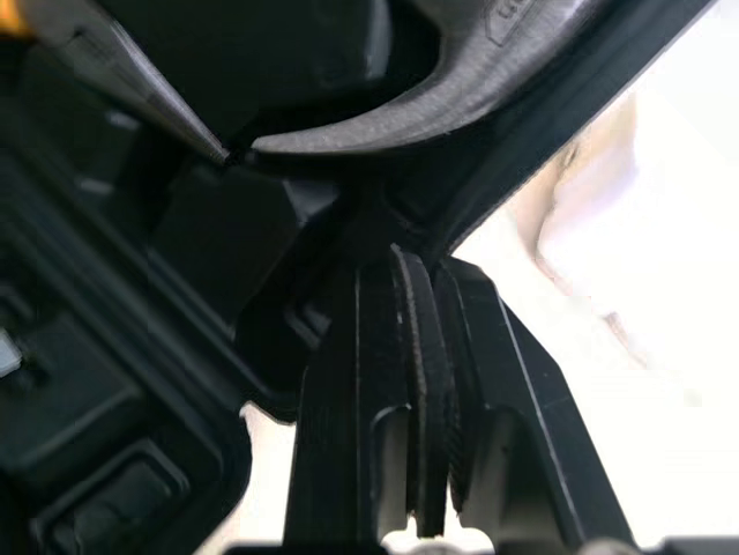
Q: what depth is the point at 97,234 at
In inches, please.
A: 4.4 inches
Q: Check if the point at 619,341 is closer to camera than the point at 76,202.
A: no
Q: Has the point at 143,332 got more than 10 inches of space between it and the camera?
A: no
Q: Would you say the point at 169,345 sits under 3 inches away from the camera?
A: no
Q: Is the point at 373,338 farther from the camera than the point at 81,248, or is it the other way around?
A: the point at 81,248
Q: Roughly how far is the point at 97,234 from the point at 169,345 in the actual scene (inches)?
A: 1.3 inches
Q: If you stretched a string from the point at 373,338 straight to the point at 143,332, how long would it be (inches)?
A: 3.0 inches
